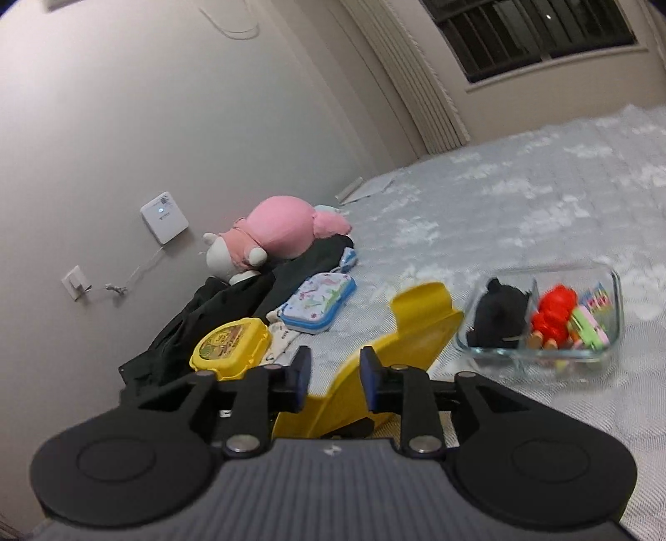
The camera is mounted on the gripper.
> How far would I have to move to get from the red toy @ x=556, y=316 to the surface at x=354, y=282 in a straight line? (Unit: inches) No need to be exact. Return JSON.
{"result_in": 17}
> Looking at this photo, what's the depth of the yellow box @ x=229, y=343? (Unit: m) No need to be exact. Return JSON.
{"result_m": 0.58}
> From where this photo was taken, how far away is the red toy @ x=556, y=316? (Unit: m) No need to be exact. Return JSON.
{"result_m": 0.26}
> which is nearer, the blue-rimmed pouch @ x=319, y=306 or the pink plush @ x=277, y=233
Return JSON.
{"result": "blue-rimmed pouch"}
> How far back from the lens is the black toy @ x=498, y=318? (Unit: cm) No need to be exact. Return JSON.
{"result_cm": 30}
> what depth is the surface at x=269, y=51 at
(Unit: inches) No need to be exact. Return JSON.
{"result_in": 50}
